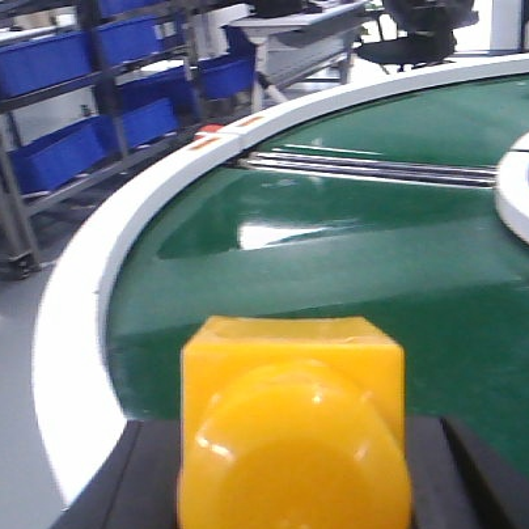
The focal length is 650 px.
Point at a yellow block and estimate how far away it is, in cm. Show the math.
Pixel: (295, 500)
Edges: (182, 472), (406, 472)
Size in the image = 406 − 182 = 224 px
Real size ≈ 3.0 cm
Distance = focal length × real size ÷ size in the image = 650 × 3.0 ÷ 224 = 8.7 cm
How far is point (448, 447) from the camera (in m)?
0.106
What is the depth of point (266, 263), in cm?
80.0
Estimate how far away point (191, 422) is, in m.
0.091
